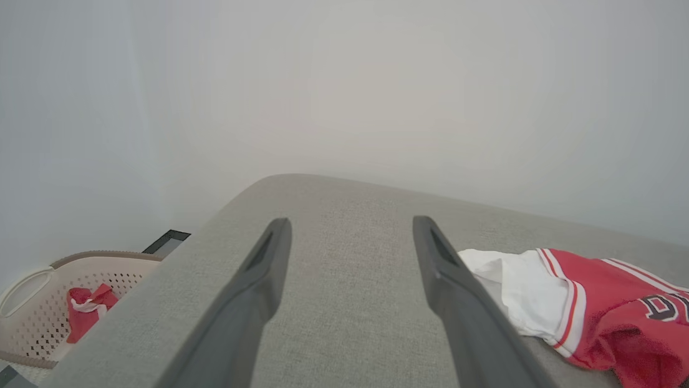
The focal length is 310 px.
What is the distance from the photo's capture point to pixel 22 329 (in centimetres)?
51.3

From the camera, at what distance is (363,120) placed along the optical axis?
2.046ft

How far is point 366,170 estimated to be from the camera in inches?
26.63

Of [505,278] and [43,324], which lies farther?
[43,324]

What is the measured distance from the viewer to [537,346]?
10.49 inches

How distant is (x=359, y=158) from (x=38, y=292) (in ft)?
2.09

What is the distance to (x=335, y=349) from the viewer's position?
0.27 meters

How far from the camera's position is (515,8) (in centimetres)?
48.3

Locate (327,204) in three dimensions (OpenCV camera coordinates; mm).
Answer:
(-25, 15, 460)

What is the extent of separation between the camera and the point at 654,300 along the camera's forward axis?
0.24 metres

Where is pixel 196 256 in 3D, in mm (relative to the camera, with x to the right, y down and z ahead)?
(-171, 71, 362)

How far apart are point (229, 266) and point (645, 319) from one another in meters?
0.38

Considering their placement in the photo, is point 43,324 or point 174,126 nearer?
point 43,324

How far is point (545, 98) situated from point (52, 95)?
2.887ft

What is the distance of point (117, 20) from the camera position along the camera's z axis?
597 millimetres

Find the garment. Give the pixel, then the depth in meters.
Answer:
(639,327), 0.218 meters

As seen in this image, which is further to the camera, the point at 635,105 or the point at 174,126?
the point at 174,126

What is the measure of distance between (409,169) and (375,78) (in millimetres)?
204
